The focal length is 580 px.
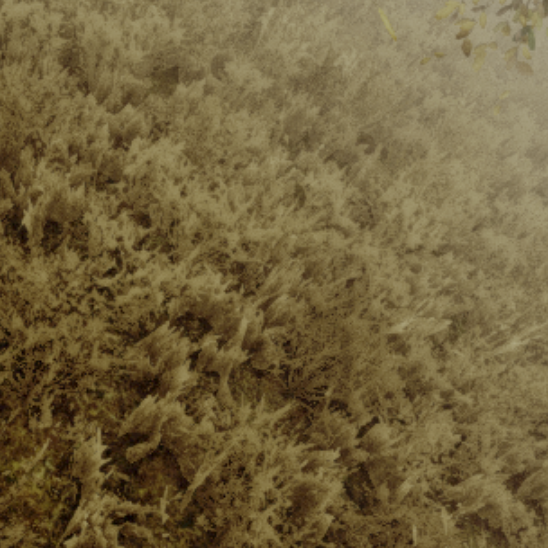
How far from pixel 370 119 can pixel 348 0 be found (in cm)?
271

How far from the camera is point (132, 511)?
2631 mm

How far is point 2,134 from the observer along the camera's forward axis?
128 inches

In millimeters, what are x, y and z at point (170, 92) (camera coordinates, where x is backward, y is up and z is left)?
(-4923, 1624, 929)

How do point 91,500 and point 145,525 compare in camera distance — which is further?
point 145,525

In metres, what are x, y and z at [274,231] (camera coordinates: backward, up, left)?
(-3.56, 0.27, 0.02)

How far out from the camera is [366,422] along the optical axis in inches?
145

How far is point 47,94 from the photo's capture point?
148 inches

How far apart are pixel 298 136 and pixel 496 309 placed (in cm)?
213

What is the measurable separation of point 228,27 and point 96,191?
243 cm

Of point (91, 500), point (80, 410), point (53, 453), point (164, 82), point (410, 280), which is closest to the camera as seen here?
point (91, 500)

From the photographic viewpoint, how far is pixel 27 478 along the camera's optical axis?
264 cm

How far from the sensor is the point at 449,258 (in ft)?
16.1

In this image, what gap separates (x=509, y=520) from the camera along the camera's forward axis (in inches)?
149

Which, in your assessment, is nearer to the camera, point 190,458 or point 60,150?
point 190,458

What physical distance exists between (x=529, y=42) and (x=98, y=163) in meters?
3.65

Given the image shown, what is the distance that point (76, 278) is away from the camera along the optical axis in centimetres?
293

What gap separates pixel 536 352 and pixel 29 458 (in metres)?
3.82

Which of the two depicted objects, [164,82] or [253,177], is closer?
[253,177]

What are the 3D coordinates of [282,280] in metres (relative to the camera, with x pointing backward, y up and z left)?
(-3.76, -0.02, -0.02)

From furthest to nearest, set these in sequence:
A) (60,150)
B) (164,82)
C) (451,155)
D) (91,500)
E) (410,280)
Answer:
(451,155)
(164,82)
(410,280)
(60,150)
(91,500)

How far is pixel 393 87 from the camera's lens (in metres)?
5.36

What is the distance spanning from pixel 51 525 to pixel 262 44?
4562 mm
